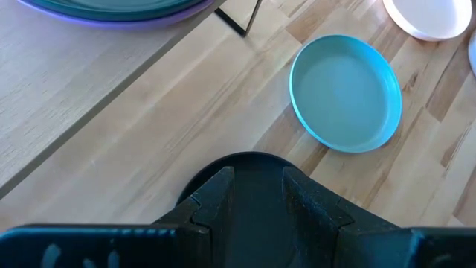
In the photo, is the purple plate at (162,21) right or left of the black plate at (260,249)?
Left.
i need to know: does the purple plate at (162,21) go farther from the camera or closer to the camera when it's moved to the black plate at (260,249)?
Farther.
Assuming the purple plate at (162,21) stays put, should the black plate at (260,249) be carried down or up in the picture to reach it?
Up.
